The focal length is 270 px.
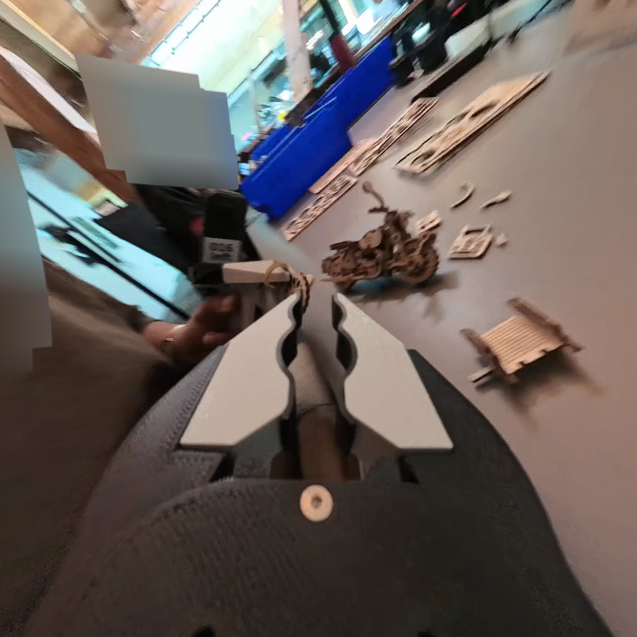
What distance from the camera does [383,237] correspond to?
0.24 metres

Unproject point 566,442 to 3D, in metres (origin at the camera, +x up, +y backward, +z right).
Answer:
(-0.054, -0.117, 0.109)

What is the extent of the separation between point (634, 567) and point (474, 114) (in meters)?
0.46

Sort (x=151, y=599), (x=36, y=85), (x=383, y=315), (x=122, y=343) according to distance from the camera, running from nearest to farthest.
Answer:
(x=151, y=599) → (x=383, y=315) → (x=122, y=343) → (x=36, y=85)

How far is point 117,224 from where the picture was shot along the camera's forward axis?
1130 millimetres

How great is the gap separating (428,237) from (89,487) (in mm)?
287

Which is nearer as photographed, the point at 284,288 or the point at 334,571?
the point at 334,571

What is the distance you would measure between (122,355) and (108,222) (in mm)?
1166

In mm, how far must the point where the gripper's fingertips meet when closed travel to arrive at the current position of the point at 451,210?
198

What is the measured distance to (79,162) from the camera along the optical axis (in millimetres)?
1530

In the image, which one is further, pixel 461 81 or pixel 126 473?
pixel 461 81

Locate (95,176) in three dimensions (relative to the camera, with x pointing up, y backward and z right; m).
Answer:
(0.839, -1.578, -1.317)

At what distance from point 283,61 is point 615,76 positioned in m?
6.37

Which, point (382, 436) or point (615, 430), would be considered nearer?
point (382, 436)

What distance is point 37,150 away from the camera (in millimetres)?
4528

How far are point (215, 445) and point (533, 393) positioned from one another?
0.15 meters

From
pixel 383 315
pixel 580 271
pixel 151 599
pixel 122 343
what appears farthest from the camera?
pixel 122 343

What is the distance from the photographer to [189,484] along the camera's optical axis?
56 mm

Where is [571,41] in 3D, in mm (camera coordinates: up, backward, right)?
(287, -277, 263)

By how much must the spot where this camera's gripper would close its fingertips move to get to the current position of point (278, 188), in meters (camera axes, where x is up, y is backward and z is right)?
(0.299, -0.492, -0.096)

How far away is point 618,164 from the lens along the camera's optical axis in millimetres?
183

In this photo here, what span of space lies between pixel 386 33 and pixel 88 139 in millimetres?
2352

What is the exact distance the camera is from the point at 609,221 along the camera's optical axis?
0.16 metres

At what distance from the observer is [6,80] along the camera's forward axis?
1310 mm

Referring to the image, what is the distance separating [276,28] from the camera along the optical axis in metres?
4.65

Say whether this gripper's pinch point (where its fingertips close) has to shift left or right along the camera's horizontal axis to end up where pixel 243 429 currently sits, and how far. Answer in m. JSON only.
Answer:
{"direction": "left", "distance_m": 0.019}

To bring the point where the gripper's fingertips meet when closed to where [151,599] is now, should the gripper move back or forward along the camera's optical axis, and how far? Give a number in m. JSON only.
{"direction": "back", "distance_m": 0.113}
